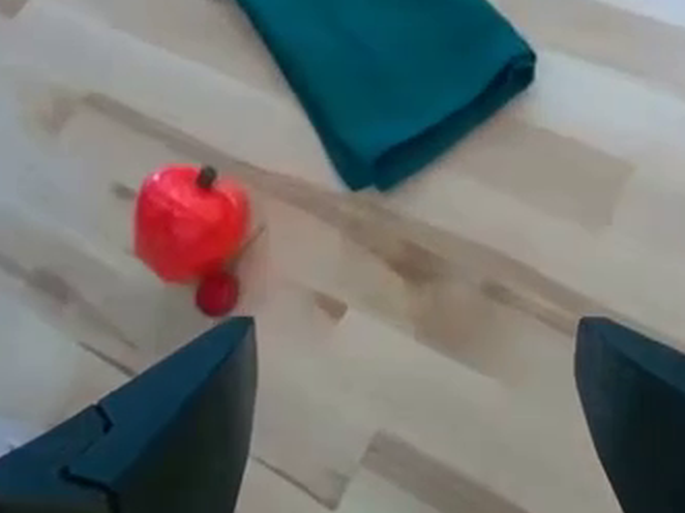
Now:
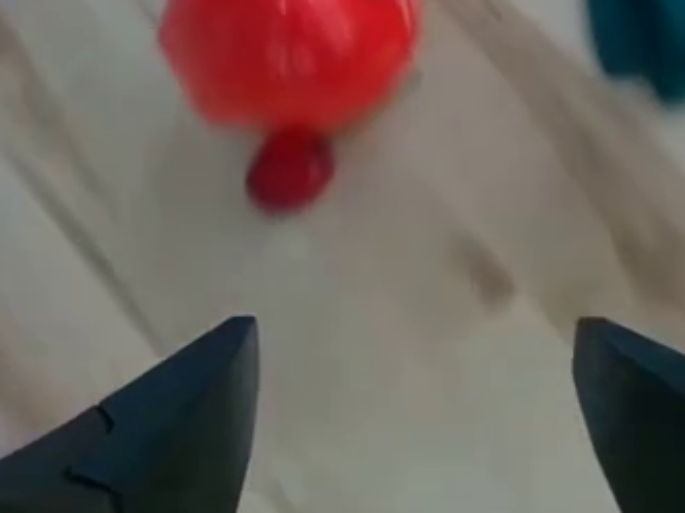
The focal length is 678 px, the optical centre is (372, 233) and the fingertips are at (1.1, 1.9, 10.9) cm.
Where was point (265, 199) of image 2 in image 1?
[210, 313]
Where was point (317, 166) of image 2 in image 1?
[230, 287]
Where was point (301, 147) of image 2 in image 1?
[216, 279]
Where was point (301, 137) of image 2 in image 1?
[216, 275]
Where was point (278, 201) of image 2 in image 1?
[215, 309]
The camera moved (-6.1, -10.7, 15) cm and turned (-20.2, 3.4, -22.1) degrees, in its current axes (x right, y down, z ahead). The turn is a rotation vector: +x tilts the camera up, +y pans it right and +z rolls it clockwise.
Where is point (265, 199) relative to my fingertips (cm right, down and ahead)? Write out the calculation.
Match in image 1: (210, 313)
Lens distortion: small
Without the rotation = (210, 313) rotated by (20.2, -3.4, 22.1) degrees = (189, -4)
Shift in y = -4 − 199 = -203 px
Pixels from centre = -4 − 233 = -237 px
Depth = (focal length × move down − pixels from centre × move ahead) / shift = (678 × (-10.7) − (-237) × 15) / (-203) = (-7254.6 − (-3555)) / (-203) = -3699.6 / (-203) = 18.2 cm
Right of the camera = (x − centre x) × depth / focal length = (265 − 372) × 18.2 / 678 = -2.9 cm
Down from the camera = (y − centre y) × depth / focal length = (199 − 233) × 18.2 / 678 = -0.9 cm
Offset = (right, down, depth) − fingertips = (-2.9, -0.9, 18.2) − (1.1, 1.9, 10.9) = (-4.0, -2.8, 7.3) cm
Between the fingers? no
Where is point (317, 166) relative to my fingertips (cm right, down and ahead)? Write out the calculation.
Match in image 1: (230, 287)
Lens distortion: small
Without the rotation = (230, 287) rotated by (20.2, -3.4, 22.1) degrees = (217, -23)
Shift in y = -23 − 166 = -189 px
Pixels from centre = -23 − 233 = -256 px
Depth = (focal length × move down − pixels from centre × move ahead) / shift = (678 × (-10.7) − (-256) × 15) / (-189) = (-7254.6 − (-3840)) / (-189) = -3414.6 / (-189) = 18.1 cm
Right of the camera = (x − centre x) × depth / focal length = (317 − 372) × 18.1 / 678 = -1.5 cm
Down from the camera = (y − centre y) × depth / focal length = (166 − 233) × 18.1 / 678 = -1.8 cm
Offset = (right, down, depth) − fingertips = (-1.5, -1.8, 18.1) − (1.1, 1.9, 10.9) = (-2.6, -3.7, 7.2) cm
Between the fingers? no
